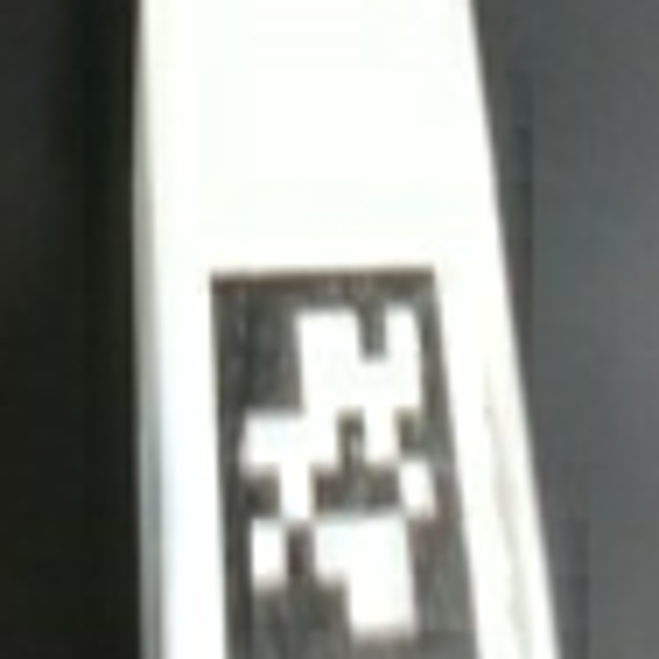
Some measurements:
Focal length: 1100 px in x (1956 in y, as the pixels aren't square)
Input: Please verify whether the lens is less than 5 cm from the surface at 480,136. True or false?
Output: False
Input: I want to know how far the surface at 304,592 is from the camera. Use cm. A rough figure will do. Reply in plain English.
Output: It's 9 cm away.
Input: I want to know how far the surface at 389,417 is from the surface at 304,592. Use cm. A rough figure will do. Reply in plain English.
Output: The distance is about 1 cm.
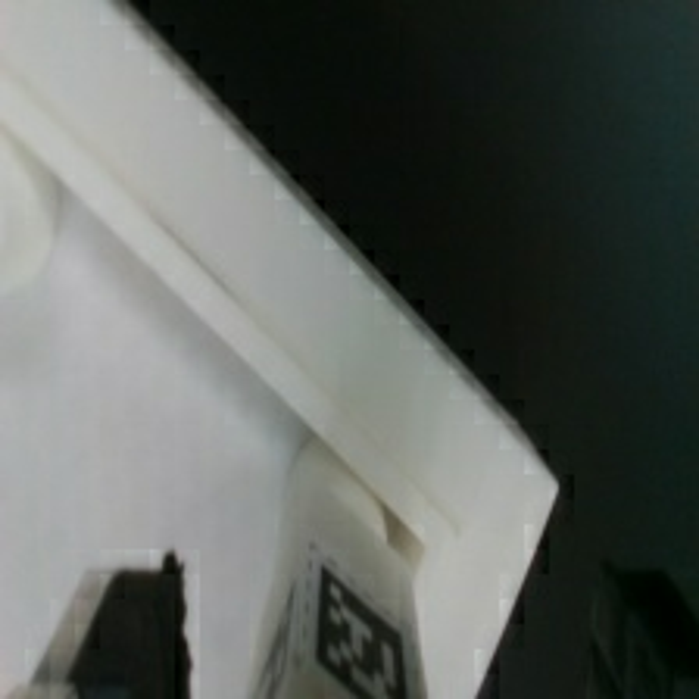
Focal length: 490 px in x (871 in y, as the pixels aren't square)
Input: Please verify whether the lens is less than 40 cm from the surface at 616,39. True or false?
Output: True
Input: I want to know how far the surface at 382,363 is from the camera. Use cm. A rough figure will do. Reply in plain English.
Output: It's 13 cm away.
Input: I want to know how far the surface at 101,450 is from the surface at 360,126. Use cm. A rough figure will do. Reply in plain English.
Output: The distance is about 10 cm.
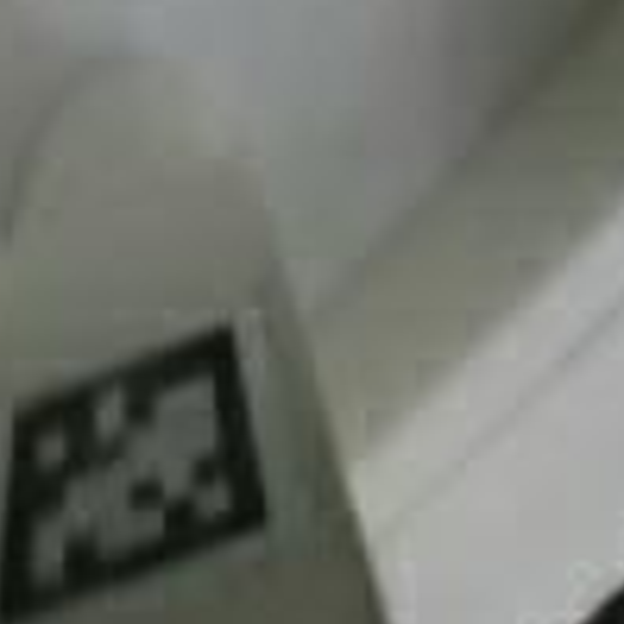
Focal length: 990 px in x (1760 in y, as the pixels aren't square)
Input: Please verify whether the lens is less than 19 cm from the surface at 34,337. True or false?
Output: True
Input: I want to know how far the surface at 47,620 is from the camera. Use cm. A rough figure will do. Reply in plain English.
Output: It's 7 cm away.
Input: I want to know how far the surface at 362,129 is from the surface at 179,72. Use cm. A rough figure will do. Reply in plain English.
Output: The distance is about 3 cm.
